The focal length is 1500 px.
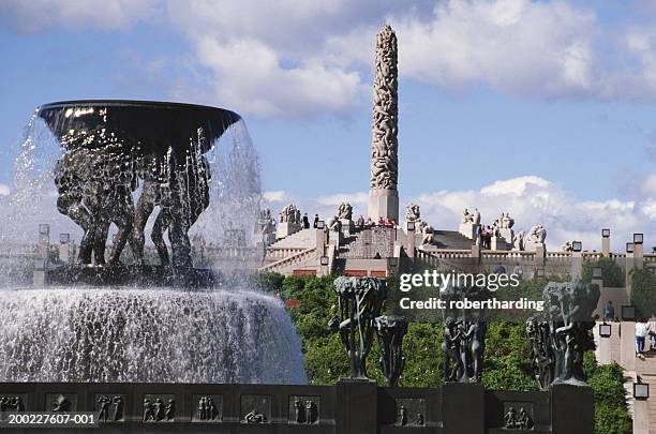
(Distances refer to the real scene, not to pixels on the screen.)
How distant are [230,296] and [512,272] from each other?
46.7m

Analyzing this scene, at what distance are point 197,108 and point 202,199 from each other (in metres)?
1.94

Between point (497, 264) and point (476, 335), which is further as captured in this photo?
point (497, 264)

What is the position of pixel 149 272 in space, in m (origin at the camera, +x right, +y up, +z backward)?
(-3.52, -1.10, -29.48)

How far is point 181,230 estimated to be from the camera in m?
30.7

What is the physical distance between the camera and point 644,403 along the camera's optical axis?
49875 mm

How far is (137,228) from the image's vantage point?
3012cm

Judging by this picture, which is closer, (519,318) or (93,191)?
(93,191)

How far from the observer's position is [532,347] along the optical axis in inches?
1238

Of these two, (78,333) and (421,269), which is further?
(421,269)

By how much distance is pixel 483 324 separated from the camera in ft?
93.7

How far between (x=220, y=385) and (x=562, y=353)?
6.13 metres

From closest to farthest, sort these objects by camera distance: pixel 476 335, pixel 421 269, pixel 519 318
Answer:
1. pixel 476 335
2. pixel 519 318
3. pixel 421 269

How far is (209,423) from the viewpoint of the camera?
26.3 meters

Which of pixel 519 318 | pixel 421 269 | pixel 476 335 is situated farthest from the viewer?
pixel 421 269

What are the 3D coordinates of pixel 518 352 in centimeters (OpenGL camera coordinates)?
(719, -510, -5653)

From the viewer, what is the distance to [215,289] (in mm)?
30281

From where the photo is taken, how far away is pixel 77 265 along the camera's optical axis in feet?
97.2

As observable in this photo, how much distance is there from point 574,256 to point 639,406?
27.4 meters

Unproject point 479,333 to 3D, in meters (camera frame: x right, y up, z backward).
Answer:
(2.84, -2.19, -28.03)

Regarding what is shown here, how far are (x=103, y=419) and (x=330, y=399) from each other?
13.1ft

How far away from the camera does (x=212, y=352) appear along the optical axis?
2928 centimetres

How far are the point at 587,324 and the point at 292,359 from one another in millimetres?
7861
